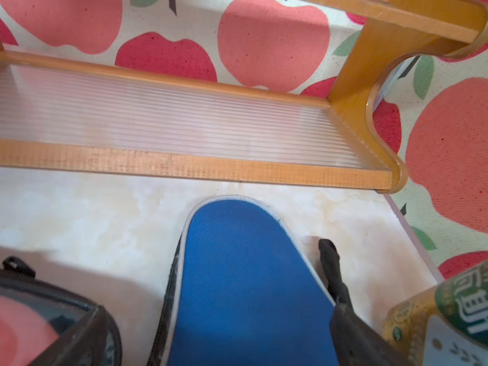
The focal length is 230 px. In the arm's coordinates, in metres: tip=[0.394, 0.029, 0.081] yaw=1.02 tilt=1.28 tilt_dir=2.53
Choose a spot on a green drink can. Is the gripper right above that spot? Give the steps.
Green drink can: pixel (473, 328)
Going straight down, the gripper lands at: (206, 342)
Error right in the picture ≈ 0.129 m
Error up in the picture ≈ 0.005 m
Picture right, in the arm's axes = (cos(yaw), sin(yaw)) = (cos(1.02), sin(1.02)) = (0.523, 0.852)
Picture up, in the arm's axes = (-sin(yaw), cos(yaw)) = (-0.852, 0.523)
Move = error right × picture right + error up × picture up = 0.129 × (0.523, 0.852) + 0.005 × (-0.852, 0.523) = (0.063, 0.113) m
New position = tip + move = (0.394, 0.029) + (0.063, 0.113) = (0.457, 0.142) m
Distance to move = √(0.063² + 0.113²) = 0.129 m
Lined up (within 0.02 m)? 0.129 ≥ 0.02, so no
